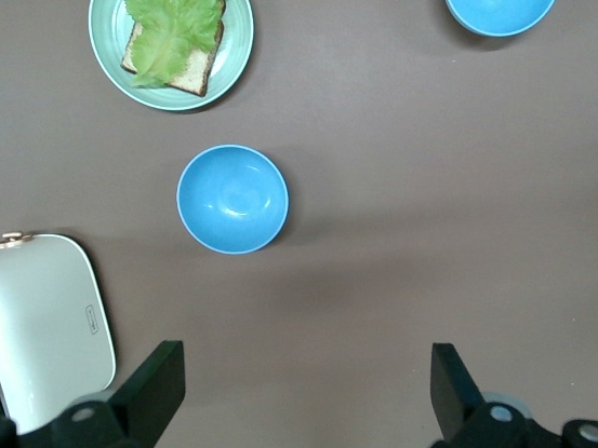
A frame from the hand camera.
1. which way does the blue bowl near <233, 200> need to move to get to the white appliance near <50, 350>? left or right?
Left
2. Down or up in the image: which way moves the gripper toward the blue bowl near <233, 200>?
Up
